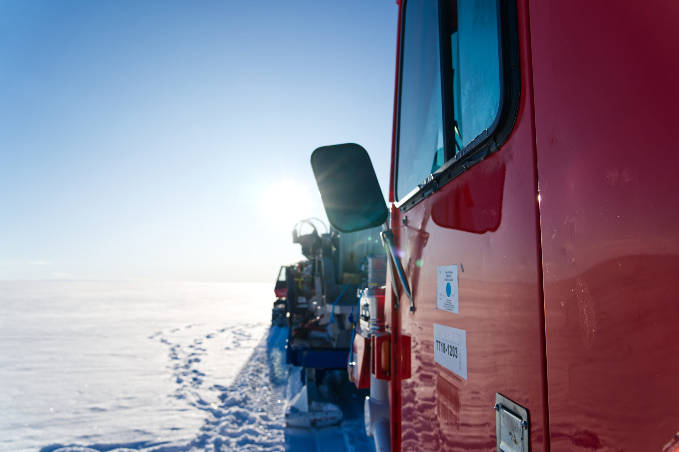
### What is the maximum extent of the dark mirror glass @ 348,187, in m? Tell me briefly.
around 0.27 m

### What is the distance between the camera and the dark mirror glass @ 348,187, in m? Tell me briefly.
Maybe 1.23 m.

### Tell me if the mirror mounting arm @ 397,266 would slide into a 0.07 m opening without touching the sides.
yes

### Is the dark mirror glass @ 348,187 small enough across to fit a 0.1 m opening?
no

